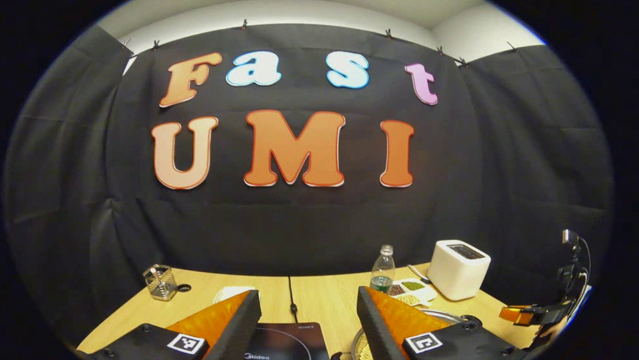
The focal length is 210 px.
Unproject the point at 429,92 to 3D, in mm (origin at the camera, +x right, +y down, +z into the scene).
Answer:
(521, -477, 784)

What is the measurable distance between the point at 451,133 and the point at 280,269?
1.03 m

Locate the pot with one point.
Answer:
[364, 355]

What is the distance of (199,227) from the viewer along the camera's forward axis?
0.68 metres

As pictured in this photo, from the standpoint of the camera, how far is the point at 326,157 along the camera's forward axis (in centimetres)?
72.8

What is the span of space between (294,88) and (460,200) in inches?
35.99

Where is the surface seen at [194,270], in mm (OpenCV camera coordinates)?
(-535, 433, 683)

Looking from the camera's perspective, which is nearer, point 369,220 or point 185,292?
point 185,292

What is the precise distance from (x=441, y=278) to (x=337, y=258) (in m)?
0.42

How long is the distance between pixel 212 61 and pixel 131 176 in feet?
2.20

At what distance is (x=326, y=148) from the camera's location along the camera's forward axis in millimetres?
724

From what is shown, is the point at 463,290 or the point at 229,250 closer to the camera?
the point at 463,290

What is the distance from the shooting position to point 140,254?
1.889 feet

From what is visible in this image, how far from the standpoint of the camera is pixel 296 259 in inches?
29.39

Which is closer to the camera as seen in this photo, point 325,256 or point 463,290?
point 463,290

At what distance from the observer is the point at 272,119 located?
2.264 feet

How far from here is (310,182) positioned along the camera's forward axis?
0.73 metres

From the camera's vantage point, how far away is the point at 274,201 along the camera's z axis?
71.3cm
